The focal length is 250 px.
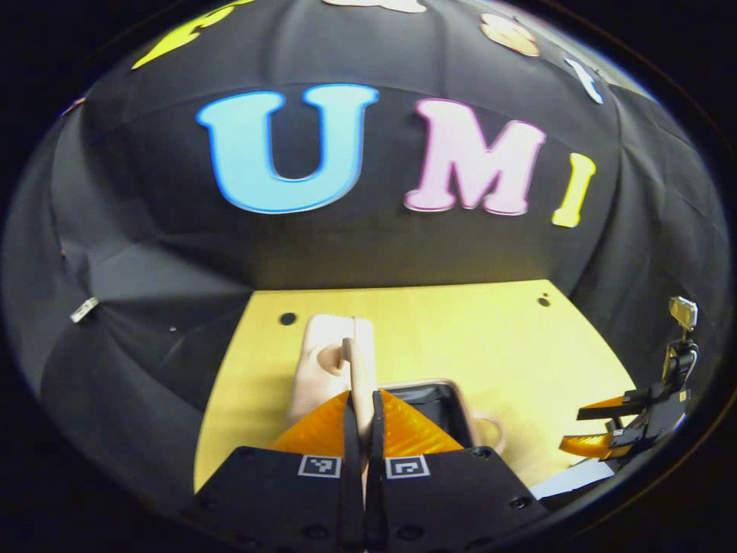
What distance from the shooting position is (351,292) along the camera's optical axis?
675 mm

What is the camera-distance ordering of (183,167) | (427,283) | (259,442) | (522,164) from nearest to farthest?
(259,442) → (183,167) → (522,164) → (427,283)

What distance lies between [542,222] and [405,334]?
1.868 feet

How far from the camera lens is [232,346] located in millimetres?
479

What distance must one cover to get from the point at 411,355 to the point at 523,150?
0.618 m

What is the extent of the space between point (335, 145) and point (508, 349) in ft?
2.003

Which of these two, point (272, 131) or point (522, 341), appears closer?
point (272, 131)

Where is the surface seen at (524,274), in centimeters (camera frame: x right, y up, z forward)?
(54.7, 1.1, 75.1)

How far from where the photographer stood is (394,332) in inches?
21.24

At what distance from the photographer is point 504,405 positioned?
35.5 centimetres

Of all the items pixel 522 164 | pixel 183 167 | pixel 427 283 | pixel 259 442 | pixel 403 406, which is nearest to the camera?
pixel 403 406

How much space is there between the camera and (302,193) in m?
0.461

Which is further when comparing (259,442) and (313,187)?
(313,187)

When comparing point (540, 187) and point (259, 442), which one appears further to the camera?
point (540, 187)

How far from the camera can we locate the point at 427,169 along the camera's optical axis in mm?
479

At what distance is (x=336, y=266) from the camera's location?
63.4cm

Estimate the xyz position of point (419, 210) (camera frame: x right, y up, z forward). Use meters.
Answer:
(0.117, 0.174, 0.547)

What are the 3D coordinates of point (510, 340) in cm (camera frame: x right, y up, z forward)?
(34.2, -17.3, 51.0)

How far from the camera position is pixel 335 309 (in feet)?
1.997

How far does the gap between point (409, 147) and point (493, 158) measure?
21.0 centimetres

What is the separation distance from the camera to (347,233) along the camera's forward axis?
0.572 meters

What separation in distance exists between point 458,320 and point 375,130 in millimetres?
520

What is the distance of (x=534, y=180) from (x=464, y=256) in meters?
0.334
